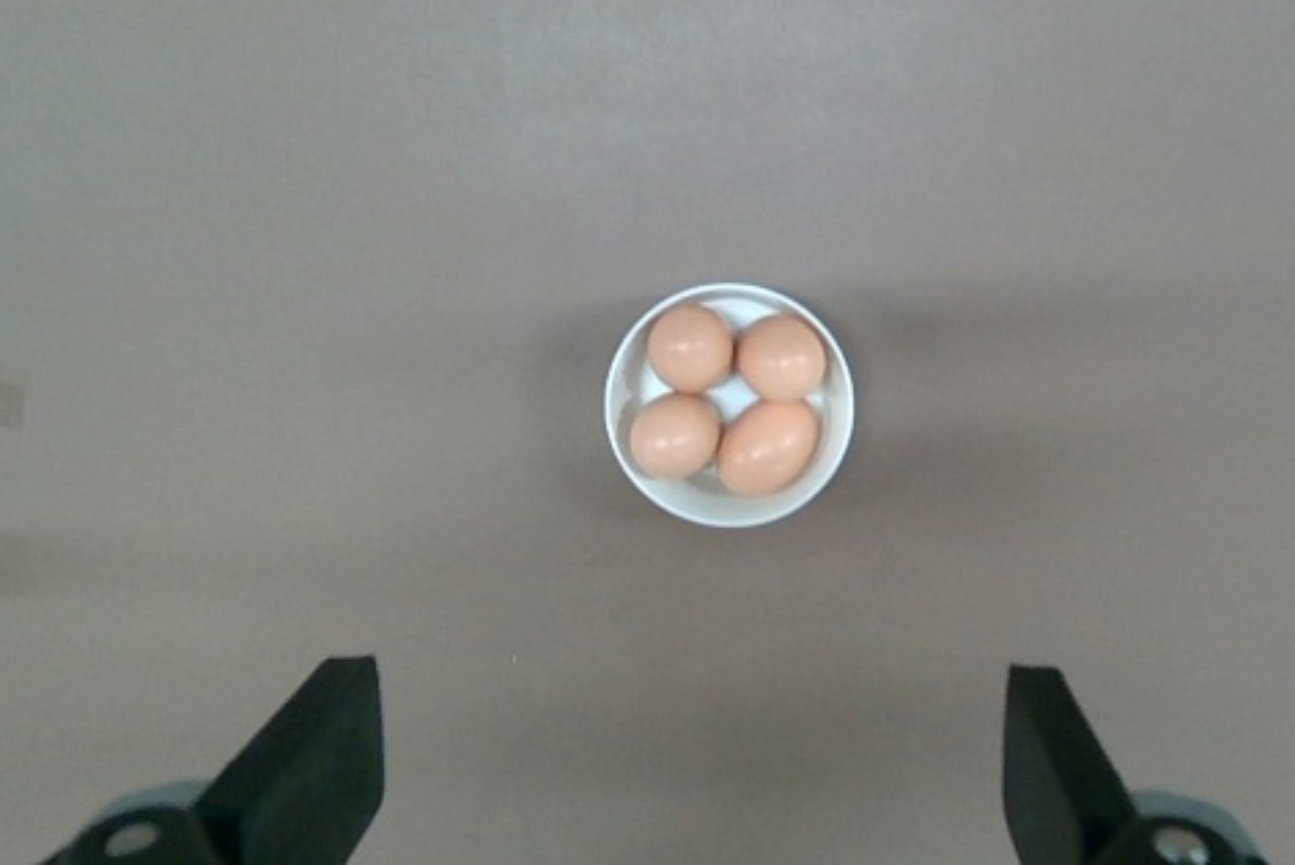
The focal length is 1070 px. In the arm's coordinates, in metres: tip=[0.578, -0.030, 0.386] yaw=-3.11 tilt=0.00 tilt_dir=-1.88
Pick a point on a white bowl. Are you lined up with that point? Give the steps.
White bowl: pixel (695, 501)
Going straight down, the gripper lands at: (742, 341)
Gap right in the image ≈ -0.025 m
Gap up in the image ≈ -0.079 m
Image right, in the arm's axes = (cos(yaw), sin(yaw)) = (cos(-3.11), sin(-3.11)) = (-1.000, -0.032)
Image up, in the arm's axes = (-sin(yaw), cos(yaw)) = (0.032, -1.000)
Move = gap right * image right + gap up * image up = -0.025 * (-1.000, -0.032) + (-0.079) * (0.032, -1.000) = (0.022, 0.080) m
Goal = tip + move = (0.578, -0.030) + (0.022, 0.080) = (0.600, 0.050) m
Length of the move = sqrt(0.022^2 + 0.080^2) = 0.083 m
Lined up (within 0.02 m)? 0.083 >= 0.02, so no
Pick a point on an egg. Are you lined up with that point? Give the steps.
Egg: pixel (769, 446)
Going straight down, the gripper lands at: (742, 341)
Gap right in the image ≈ 0.013 m
Gap up in the image ≈ -0.047 m
Image right, in the arm's axes = (cos(yaw), sin(yaw)) = (cos(-3.11), sin(-3.11)) = (-1.000, -0.032)
Image up, in the arm's axes = (-sin(yaw), cos(yaw)) = (0.032, -1.000)
Move = gap right * image right + gap up * image up = 0.013 * (-1.000, -0.032) + (-0.047) * (0.032, -1.000) = (-0.015, 0.047) m
Goal = tip + move = (0.578, -0.030) + (-0.015, 0.047) = (0.563, 0.017) m
Length of the move = sqrt((-0.015)^2 + 0.047^2) = 0.049 m
Lined up (within 0.02 m)? 0.049 >= 0.02, so no
